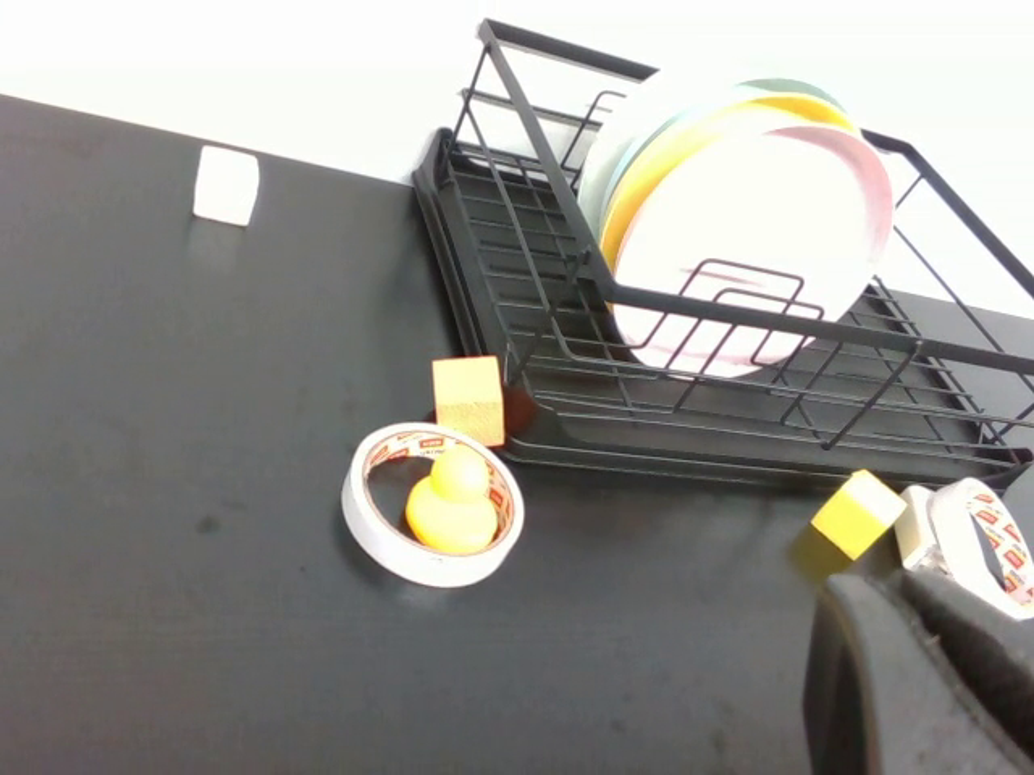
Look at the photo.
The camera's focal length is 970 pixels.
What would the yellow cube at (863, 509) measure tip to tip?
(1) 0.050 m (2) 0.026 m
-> 1
